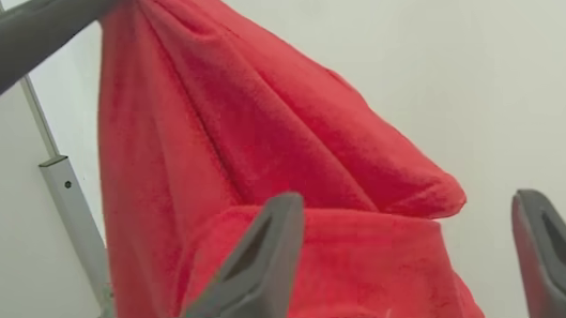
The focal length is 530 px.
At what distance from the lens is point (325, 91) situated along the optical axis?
21.1 cm

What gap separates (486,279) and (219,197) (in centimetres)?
57.9

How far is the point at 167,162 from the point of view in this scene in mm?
210

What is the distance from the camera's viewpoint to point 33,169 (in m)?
0.945

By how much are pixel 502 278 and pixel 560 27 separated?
0.340m

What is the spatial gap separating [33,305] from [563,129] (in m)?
0.847

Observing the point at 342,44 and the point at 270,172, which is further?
the point at 342,44

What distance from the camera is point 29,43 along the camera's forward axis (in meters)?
0.207

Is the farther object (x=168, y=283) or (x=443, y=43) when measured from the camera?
(x=443, y=43)

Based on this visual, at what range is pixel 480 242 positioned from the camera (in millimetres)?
661

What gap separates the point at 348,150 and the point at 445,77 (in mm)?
445

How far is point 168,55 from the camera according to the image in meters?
0.212

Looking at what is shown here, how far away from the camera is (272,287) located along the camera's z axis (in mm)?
96

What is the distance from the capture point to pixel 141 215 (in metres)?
0.215

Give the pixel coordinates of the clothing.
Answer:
(357, 266)

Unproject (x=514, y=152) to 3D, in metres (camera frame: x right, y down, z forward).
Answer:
(0.274, -0.011, 0.589)

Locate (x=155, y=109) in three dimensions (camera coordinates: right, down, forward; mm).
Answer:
(-45, -18, 212)
